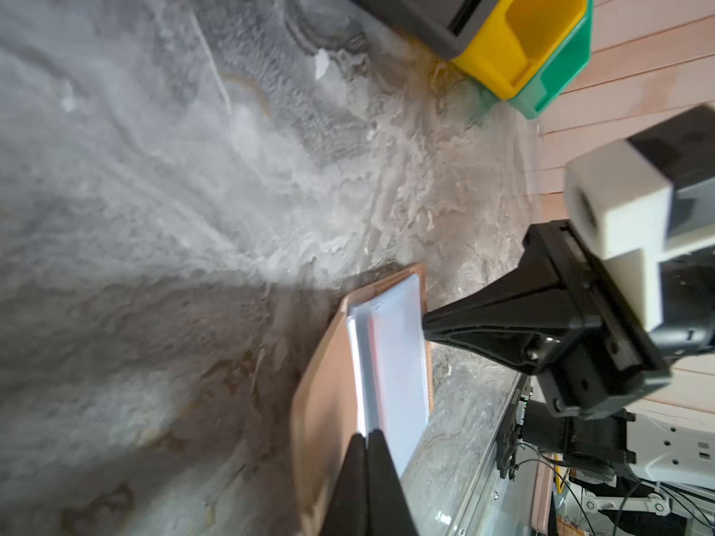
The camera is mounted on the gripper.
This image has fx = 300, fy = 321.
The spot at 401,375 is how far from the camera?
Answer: 167 mm
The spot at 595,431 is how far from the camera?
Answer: 388 mm
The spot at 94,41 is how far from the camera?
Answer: 74 mm
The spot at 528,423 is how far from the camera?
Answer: 448 mm
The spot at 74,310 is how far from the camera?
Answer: 72 mm
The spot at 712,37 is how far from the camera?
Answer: 487 mm
